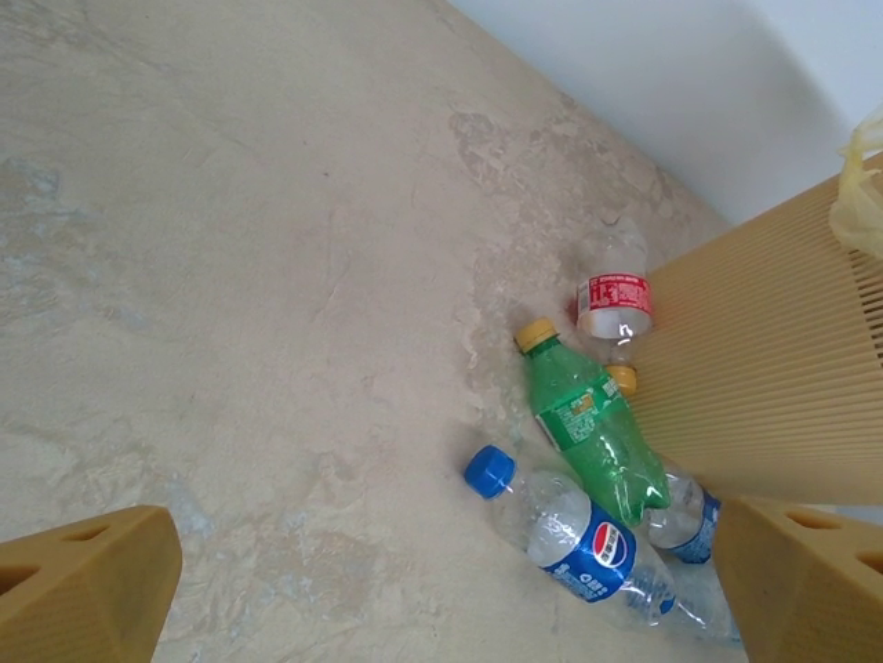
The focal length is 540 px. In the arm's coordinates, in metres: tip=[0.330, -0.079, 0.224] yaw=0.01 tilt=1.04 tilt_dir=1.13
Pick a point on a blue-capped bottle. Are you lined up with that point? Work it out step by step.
Blue-capped bottle: at (574, 531)
Spot straight below the gripper: (168, 553)
Gap right in the picture: about 0.218 m
Gap up in the picture: about 0.017 m
Picture right, in the arm's axes = (cos(yaw), sin(yaw)) = (cos(0.01), sin(0.01)) = (1.000, 0.010)
Picture up, in the arm's axes = (-sin(yaw), cos(yaw)) = (-0.010, 1.000)
Move = gap right * picture right + gap up * picture up = 0.218 * (1.000, 0.010) + 0.017 * (-0.010, 1.000) = (0.218, 0.019) m
New position = tip + move = (0.330, -0.079) + (0.218, 0.019) = (0.548, -0.060) m
Length of the move = sqrt(0.218^2 + 0.019^2) = 0.219 m
Lined up (within 0.02 m)? 0.219 >= 0.02, so no
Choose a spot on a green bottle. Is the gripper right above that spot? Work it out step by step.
Green bottle: at (587, 421)
Spot straight below the gripper: (168, 553)
Gap right in the picture: about 0.246 m
Gap up in the picture: about 0.092 m
Picture right, in the arm's axes = (cos(yaw), sin(yaw)) = (cos(0.01), sin(0.01)) = (1.000, 0.010)
Picture up, in the arm's axes = (-sin(yaw), cos(yaw)) = (-0.010, 1.000)
Move = gap right * picture right + gap up * picture up = 0.246 * (1.000, 0.010) + 0.092 * (-0.010, 1.000) = (0.245, 0.094) m
New position = tip + move = (0.330, -0.079) + (0.245, 0.094) = (0.575, 0.015) m
Length of the move = sqrt(0.245^2 + 0.094^2) = 0.262 m
Lined up (within 0.02 m)? 0.262 >= 0.02, so no
